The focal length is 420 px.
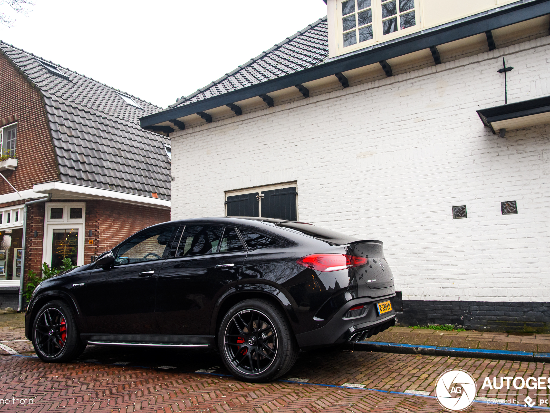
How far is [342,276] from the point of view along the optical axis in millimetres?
3706

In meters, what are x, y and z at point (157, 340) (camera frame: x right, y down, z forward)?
(-1.21, 1.38, 4.35)

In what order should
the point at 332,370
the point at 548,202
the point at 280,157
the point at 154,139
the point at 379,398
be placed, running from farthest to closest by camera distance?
the point at 154,139 → the point at 280,157 → the point at 548,202 → the point at 332,370 → the point at 379,398

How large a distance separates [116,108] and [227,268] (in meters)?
13.0

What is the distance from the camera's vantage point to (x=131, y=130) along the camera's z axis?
14.1 m

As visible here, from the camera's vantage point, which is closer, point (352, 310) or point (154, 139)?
point (352, 310)

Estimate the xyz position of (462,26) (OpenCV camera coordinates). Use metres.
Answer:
(2.75, -2.62, 6.09)

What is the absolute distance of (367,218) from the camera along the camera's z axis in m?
7.00

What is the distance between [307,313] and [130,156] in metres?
10.9

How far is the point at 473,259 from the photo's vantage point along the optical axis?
605cm

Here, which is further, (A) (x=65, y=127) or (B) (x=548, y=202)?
(A) (x=65, y=127)

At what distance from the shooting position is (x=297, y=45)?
10.0m

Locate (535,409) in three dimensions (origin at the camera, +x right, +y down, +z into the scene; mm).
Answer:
(1923, 1499, 3067)

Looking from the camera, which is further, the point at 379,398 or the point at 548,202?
the point at 548,202

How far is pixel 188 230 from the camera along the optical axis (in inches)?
184

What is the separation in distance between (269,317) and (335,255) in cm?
82

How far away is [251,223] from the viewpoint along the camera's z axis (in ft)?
14.3

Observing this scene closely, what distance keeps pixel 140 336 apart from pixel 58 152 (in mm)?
8412

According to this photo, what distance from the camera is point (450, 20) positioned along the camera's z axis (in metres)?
6.90

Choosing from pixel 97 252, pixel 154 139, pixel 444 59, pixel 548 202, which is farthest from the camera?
pixel 154 139

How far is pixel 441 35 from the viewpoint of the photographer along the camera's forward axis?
624cm

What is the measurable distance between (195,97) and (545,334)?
8.21 m

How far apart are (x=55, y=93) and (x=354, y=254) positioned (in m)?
12.0
